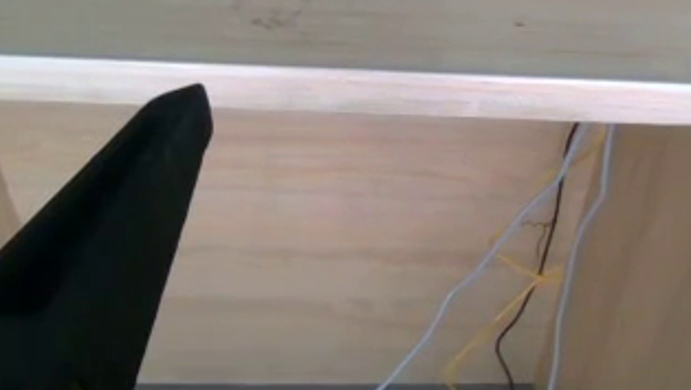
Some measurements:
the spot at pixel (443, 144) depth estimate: 83.8 centimetres
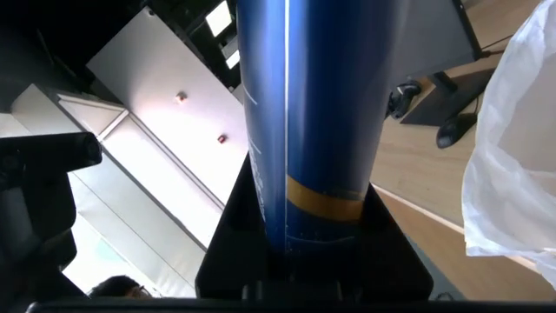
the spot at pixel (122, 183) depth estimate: 235.7 centimetres
